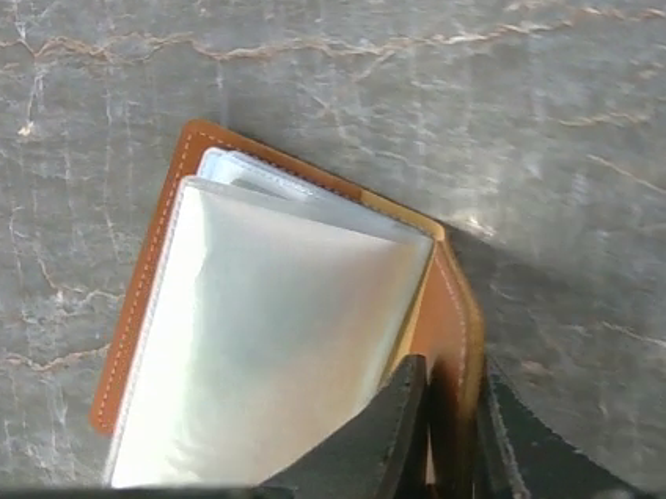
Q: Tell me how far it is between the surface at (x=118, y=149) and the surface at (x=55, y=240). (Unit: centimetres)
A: 4.0 cm.
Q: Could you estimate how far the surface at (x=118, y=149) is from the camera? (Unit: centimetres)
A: 23.6 cm.
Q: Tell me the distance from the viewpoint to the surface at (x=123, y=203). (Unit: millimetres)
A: 235 mm.
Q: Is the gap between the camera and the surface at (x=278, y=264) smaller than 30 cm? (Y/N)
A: Y.
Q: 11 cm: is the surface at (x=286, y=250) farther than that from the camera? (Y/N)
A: Y.
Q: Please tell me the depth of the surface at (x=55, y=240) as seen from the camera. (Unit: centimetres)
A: 24.9 cm.
